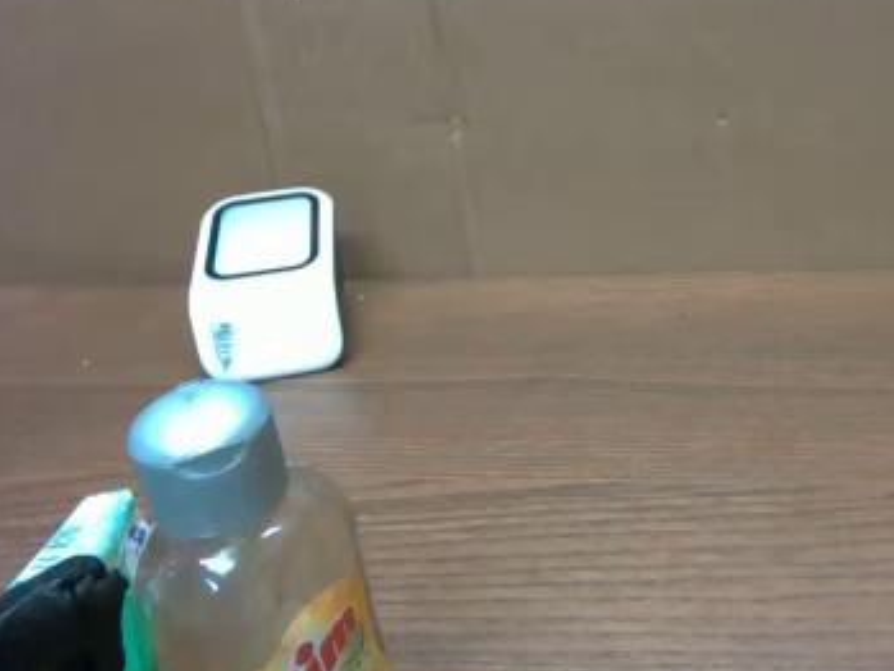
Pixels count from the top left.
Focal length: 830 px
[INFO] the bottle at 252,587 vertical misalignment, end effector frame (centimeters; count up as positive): -6.7
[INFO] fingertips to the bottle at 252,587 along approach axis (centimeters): 7.2
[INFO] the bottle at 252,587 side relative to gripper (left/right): left
